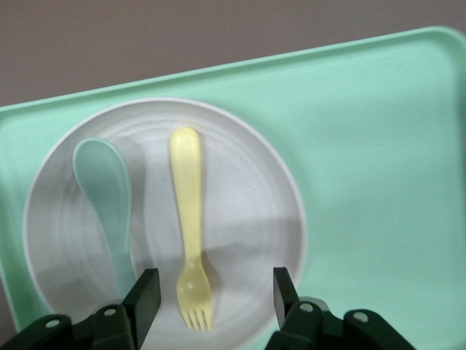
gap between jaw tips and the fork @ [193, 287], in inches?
approx. 2.3 inches
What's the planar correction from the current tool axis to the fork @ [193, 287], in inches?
0.8 inches to the left, 1.2 inches down
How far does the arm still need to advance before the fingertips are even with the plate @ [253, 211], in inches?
approx. 2.3 inches
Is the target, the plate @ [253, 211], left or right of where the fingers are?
right
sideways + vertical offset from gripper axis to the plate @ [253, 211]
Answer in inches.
1.0 inches to the right, 1.0 inches up
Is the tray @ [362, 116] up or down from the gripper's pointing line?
up
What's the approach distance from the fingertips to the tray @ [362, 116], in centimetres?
approx. 6.1 centimetres
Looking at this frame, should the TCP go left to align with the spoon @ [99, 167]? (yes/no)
yes
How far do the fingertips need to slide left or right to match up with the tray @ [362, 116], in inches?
4.3 inches to the right
